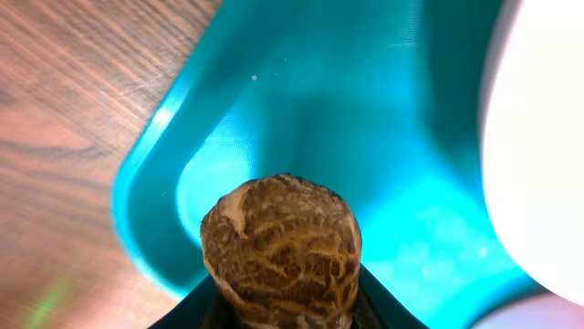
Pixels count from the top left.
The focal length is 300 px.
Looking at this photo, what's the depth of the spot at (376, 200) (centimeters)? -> 10.8 centimeters
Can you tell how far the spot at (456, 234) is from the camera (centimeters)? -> 11.6 centimeters
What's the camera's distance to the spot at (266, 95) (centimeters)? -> 8.8 centimeters
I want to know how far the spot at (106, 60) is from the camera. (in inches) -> 3.4 inches
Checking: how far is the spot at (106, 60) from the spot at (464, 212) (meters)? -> 0.130 meters
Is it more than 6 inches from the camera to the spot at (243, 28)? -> No
